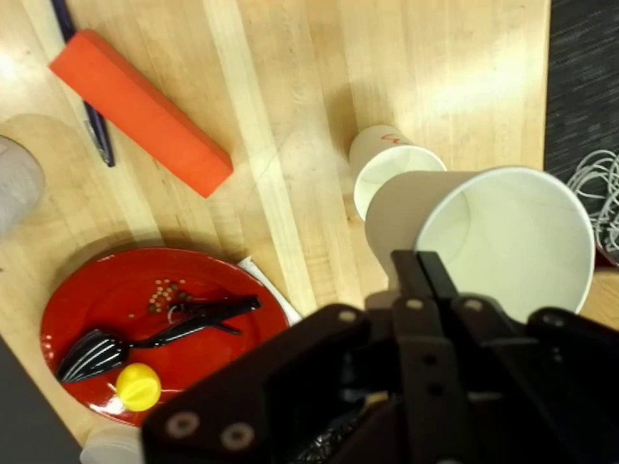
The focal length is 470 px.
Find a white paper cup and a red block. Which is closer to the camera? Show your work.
White paper cup: at (516, 239), depth ≈ 22.5 cm
Red block: at (142, 113), depth ≈ 36.4 cm
Comparison: 22.5 < 36.4
Closer to the camera: white paper cup
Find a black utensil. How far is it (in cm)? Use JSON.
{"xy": [94, 358], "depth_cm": 49.5}
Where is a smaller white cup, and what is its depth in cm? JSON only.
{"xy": [379, 144], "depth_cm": 37.9}
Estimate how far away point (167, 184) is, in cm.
44.1
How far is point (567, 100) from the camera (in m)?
1.552
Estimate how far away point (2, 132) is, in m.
0.401
